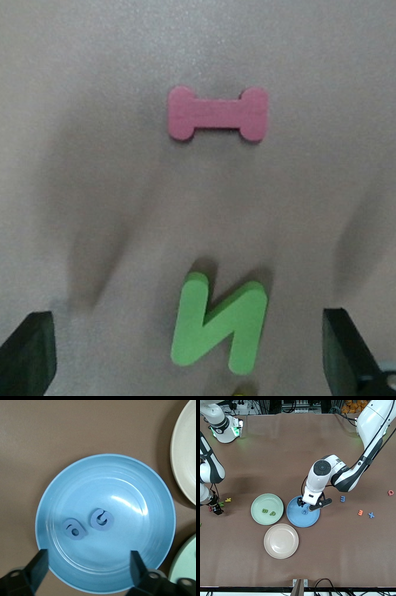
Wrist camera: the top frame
How much distance separates the camera from the green letter at pixel column 217, row 323?
Answer:
The green letter at pixel column 217, row 323 appears at a camera distance of 15.8 cm.
Which way and how far, horizontally and vertically, to line the fingers up with the pink letter at pixel column 217, row 114?
Answer:
Getting the TCP in line with the pink letter at pixel column 217, row 114 takes 1.0 cm to the right and 7.3 cm up.
teleop check: sideways distance from claw to the green letter at pixel column 217, row 323?
Answer:
The lateral offset of the green letter at pixel column 217, row 323 from the gripper fingertips is 1.0 cm to the right.
